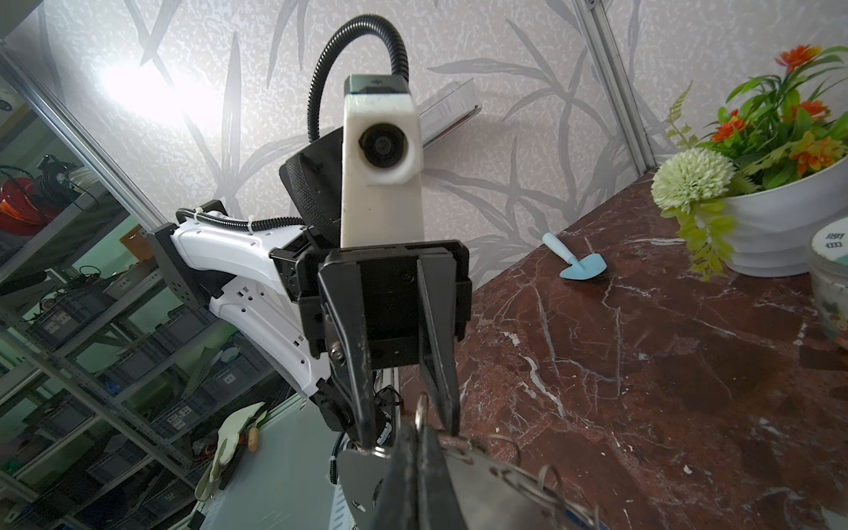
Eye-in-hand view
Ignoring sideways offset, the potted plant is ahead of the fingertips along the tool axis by 23.4cm.
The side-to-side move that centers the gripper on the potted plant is 34.3cm right.
